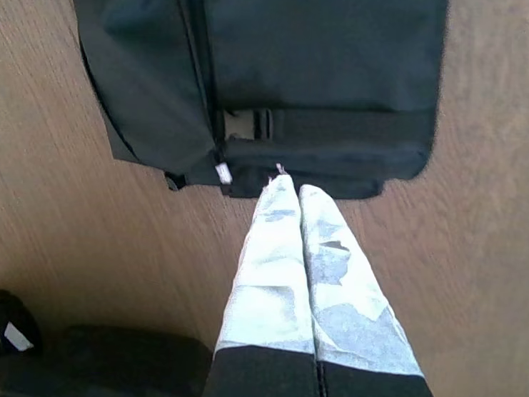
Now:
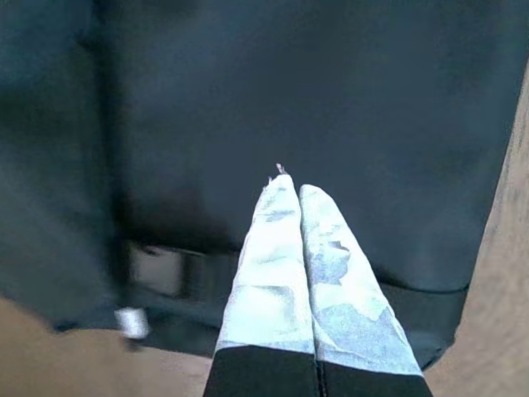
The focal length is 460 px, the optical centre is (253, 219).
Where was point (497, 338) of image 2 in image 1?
[484, 176]
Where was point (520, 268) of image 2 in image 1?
[493, 117]
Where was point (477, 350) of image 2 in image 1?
[470, 187]
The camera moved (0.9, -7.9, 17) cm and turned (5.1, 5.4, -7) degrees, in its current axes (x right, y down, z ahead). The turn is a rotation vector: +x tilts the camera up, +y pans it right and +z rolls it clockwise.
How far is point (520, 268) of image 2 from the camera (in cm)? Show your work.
Match in image 1: (493, 117)
Lens distortion: small
Without the rotation = (493, 117) rotated by (-5.1, -5.4, 7) degrees = (445, 188)
Parallax in y = 188 - 268 = -80 px
Pixels from centre = 188 - 219 = -31 px
Depth = (focal length × move down - pixels from centre × move ahead) / parallax = (460 × (-7.9) - (-31) × 17) / (-80) = (-3634 - (-527)) / (-80) = -3107 / (-80) = 38.8 cm
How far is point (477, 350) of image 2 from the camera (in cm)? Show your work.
Match in image 1: (470, 187)
Lens distortion: small
Without the rotation = (470, 187) rotated by (-5.1, -5.4, 7) degrees = (419, 251)
Parallax in y = 251 - 350 = -99 px
Pixels from centre = 251 - 219 = 32 px
Depth = (focal length × move down - pixels from centre × move ahead) / parallax = (460 × (-7.9) - 32 × 17) / (-99) = (-3634 - 544) / (-99) = -4178 / (-99) = 42.2 cm
